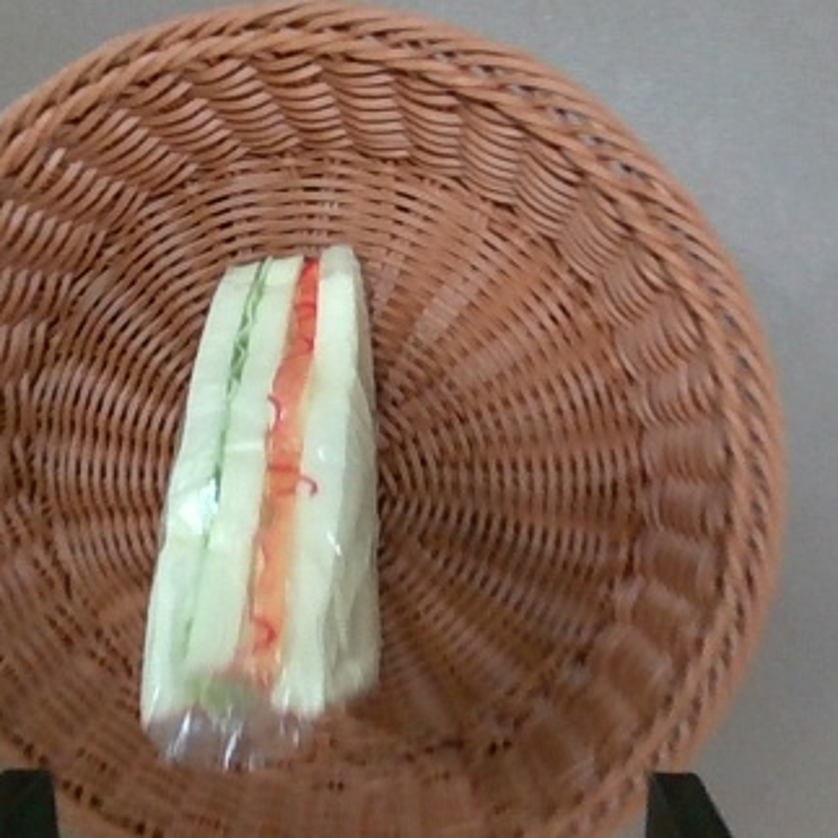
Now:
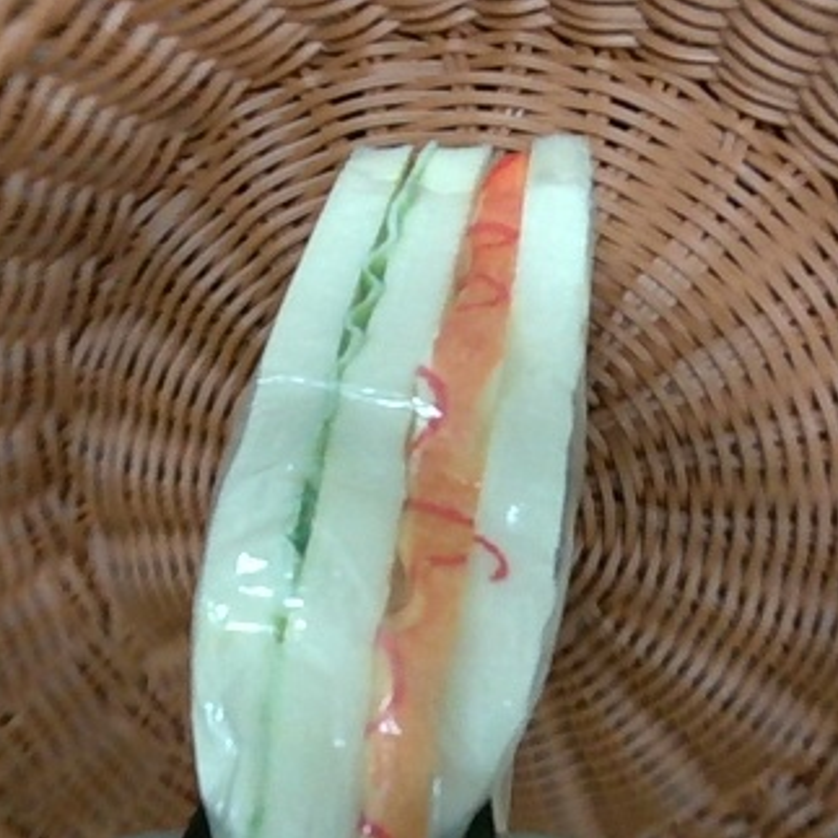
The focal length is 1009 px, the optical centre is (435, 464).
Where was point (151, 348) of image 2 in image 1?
[90, 383]
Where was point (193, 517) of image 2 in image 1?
[129, 503]
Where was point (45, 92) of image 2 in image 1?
[8, 210]
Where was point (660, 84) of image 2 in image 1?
[428, 180]
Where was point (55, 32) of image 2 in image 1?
[14, 173]
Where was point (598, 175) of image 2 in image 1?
[389, 247]
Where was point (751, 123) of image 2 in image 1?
[490, 203]
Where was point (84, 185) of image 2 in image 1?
[36, 270]
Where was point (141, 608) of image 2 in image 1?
[94, 575]
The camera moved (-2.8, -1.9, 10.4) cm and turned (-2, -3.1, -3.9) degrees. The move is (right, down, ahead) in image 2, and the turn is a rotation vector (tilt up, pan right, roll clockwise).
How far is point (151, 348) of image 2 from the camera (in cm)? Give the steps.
In image 1: (90, 383)
Lens distortion: small
Without the rotation = (90, 383) rotated by (2, 3.1, 3.9) degrees = (156, 328)
Shift in y = 328 - 348 = -20 px
Pixels from centre = 328 - 464 = -136 px
Depth = (focal length * move down - pixels from centre * move ahead) / shift = (1009 * (-1.9) - (-136) * 10.4) / (-20) = (-1917.1 - (-1414.4)) / (-20) = -502.7 / (-20) = 25.1 cm
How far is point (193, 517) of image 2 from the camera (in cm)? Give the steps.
In image 1: (129, 503)
Lens distortion: small
Without the rotation = (129, 503) rotated by (2, 3.1, 3.9) degrees = (187, 449)
Shift in y = 449 - 517 = -68 px
Pixels from centre = 449 - 464 = -15 px
Depth = (focal length * move down - pixels from centre * move ahead) / shift = (1009 * (-1.9) - (-15) * 10.4) / (-68) = (-1917.1 - (-156)) / (-68) = -1761.1 / (-68) = 25.9 cm
